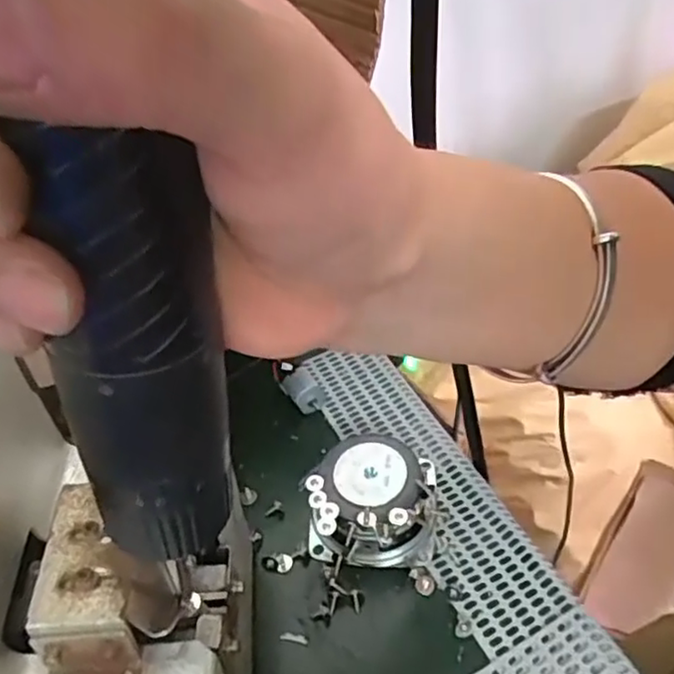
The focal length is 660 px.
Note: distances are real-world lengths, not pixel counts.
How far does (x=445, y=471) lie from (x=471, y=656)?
0.271 feet

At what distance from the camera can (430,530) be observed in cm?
29.0

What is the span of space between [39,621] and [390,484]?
146mm

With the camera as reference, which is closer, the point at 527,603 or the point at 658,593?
the point at 527,603

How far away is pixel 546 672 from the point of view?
0.246m

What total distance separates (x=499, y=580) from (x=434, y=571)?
0.027 m

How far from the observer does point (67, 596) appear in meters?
0.174

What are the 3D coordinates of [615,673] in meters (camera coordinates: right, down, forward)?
(0.101, 0.123, 0.242)

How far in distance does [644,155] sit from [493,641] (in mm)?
652

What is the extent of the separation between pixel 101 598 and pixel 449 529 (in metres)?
0.162

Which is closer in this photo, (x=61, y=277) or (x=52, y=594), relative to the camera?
(x=61, y=277)

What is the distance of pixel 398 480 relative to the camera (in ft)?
0.909

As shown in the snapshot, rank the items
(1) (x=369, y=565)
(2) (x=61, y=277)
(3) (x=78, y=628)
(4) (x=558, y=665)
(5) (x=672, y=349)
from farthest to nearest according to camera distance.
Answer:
(1) (x=369, y=565) > (4) (x=558, y=665) > (5) (x=672, y=349) > (3) (x=78, y=628) > (2) (x=61, y=277)

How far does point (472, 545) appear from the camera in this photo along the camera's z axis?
28.5 centimetres

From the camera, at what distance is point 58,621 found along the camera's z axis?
0.557 feet

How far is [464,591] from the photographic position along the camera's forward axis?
273mm

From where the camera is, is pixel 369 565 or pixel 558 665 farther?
pixel 369 565

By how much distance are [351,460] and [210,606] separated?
0.100 m

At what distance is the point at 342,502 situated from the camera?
0.277m

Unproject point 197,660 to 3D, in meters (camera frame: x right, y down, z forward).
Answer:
(-0.039, 0.090, 0.185)

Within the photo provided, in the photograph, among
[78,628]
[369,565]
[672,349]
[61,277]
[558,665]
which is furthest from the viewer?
[369,565]

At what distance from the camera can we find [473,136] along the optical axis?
52.91 inches

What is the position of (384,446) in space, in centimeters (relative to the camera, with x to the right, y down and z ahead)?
(2.1, 4.8, 28.9)
